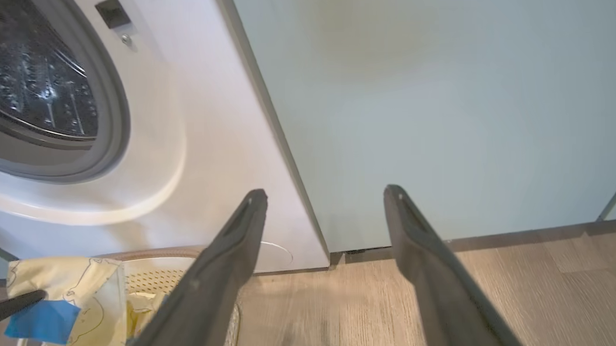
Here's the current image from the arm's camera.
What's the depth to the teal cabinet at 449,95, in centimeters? 25.9 cm
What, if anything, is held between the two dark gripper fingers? Nothing
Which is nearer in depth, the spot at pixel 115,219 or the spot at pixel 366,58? the spot at pixel 366,58
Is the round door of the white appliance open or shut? The round door is shut.
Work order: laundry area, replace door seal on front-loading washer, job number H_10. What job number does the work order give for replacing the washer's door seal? The work order gives job number H_10.
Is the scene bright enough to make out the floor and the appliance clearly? Yes, the scene is lit well enough to see both clearly.
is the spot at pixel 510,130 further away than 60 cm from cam no
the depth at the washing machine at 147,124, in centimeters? 32.3 cm
